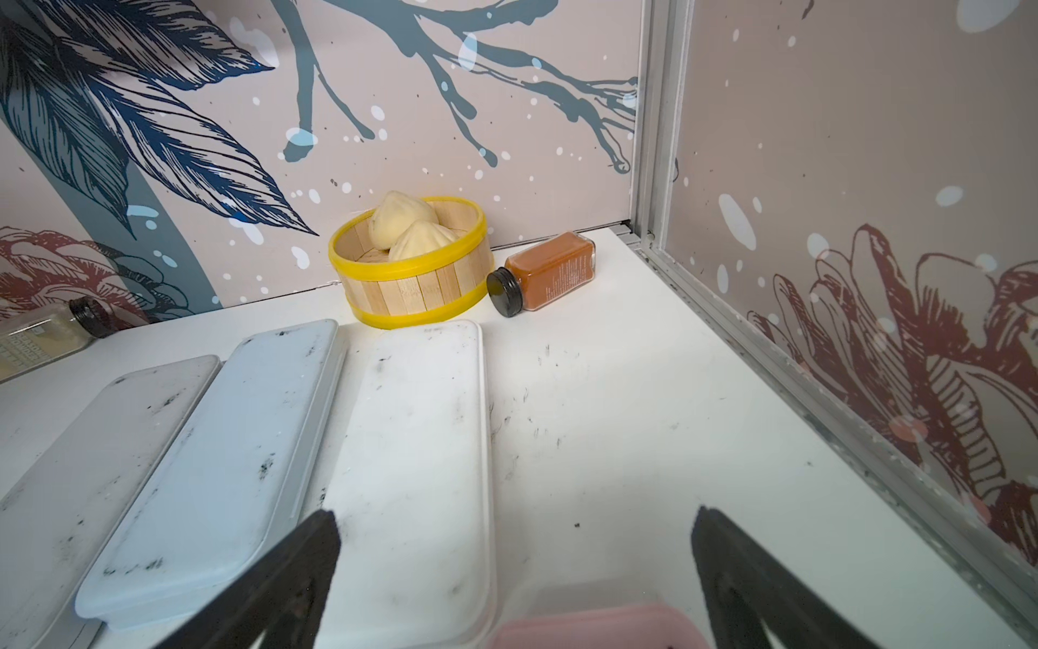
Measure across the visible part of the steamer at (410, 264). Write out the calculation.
Actual size ≈ 14.5 cm
Edge pixels: (340, 280), (489, 247)
Size in pixels = √((489 − 340)² + (280 − 247)²) = 153 px
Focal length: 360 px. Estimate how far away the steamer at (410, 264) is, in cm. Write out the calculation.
Depth = focal length × actual size / size in pixels = 360 × 14.5 / 153 = 34.1 cm
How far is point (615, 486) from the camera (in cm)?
21.3
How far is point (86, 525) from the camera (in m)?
0.20
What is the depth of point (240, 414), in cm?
25.1
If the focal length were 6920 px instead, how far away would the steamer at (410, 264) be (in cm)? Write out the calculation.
Depth = focal length × actual size / size in pixels = 6920 × 14.5 / 153 = 655.8 cm
